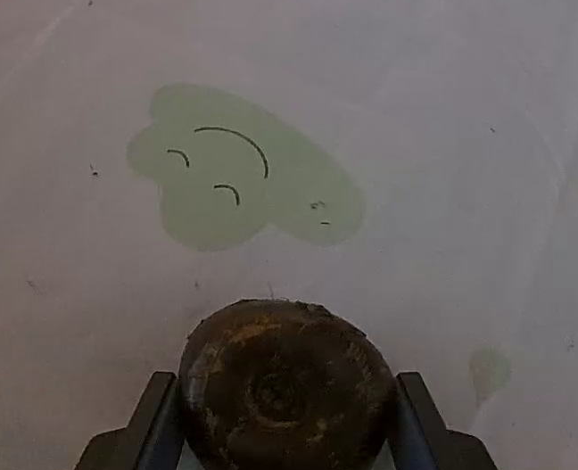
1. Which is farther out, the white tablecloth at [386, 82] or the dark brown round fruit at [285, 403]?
the white tablecloth
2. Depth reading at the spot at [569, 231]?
135 mm
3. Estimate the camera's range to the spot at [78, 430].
120 mm
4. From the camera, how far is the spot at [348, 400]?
103 mm
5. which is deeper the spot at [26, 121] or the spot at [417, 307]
the spot at [26, 121]
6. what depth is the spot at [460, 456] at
86 mm
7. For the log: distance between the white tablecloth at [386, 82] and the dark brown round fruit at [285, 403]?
97 mm
